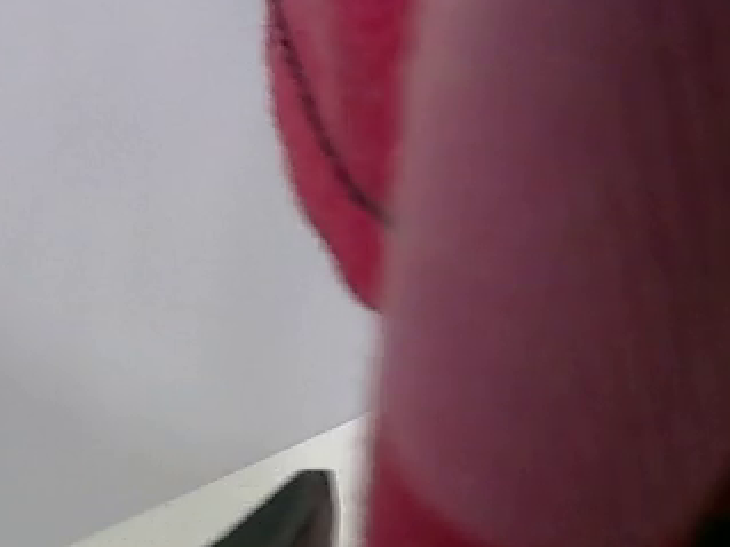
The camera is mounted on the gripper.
Of the two, the point at (x=40, y=284) and the point at (x=165, y=477), the farther is the point at (x=165, y=477).
Taking depth into account, the point at (x=40, y=284) and the point at (x=120, y=262) are 5 cm apart.
A straight line from the point at (x=177, y=259) to the point at (x=56, y=358) would be 10 cm long.
From the viewpoint of this photo, the point at (x=147, y=177) is 51 cm away.
